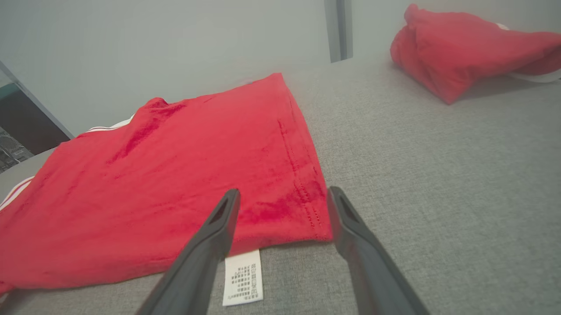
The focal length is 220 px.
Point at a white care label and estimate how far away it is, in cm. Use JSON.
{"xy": [244, 279], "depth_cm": 13.5}
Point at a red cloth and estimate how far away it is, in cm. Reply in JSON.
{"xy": [115, 204], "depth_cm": 21.0}
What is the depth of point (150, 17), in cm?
55.0
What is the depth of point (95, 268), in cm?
15.2
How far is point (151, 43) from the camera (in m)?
0.590
